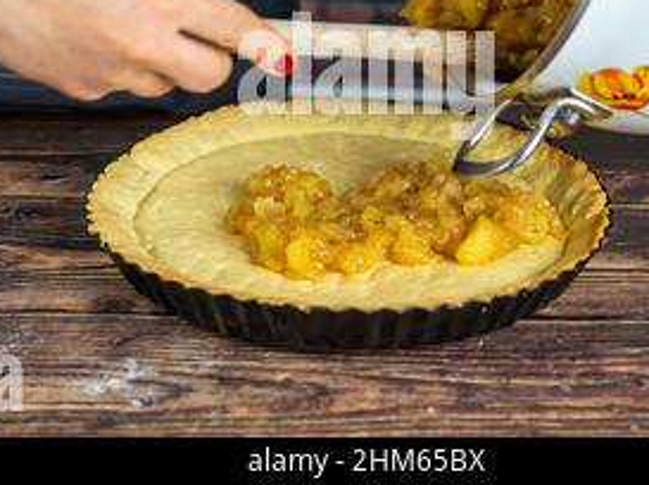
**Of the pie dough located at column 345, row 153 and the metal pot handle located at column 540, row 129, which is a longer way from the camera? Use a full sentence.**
Between the pie dough located at column 345, row 153 and the metal pot handle located at column 540, row 129, the greater distance from the camera belongs to the pie dough.

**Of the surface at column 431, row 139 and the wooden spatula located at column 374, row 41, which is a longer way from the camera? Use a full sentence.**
Between the surface at column 431, row 139 and the wooden spatula located at column 374, row 41, the greater distance from the camera belongs to the surface at column 431, row 139.

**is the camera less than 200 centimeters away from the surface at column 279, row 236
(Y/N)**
Y

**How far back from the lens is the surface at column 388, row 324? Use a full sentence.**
The range from the camera to the surface at column 388, row 324 is 103.1 centimeters.

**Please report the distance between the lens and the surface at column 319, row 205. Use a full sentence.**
From the viewpoint of this photo, the surface at column 319, row 205 is 114.3 centimeters away.

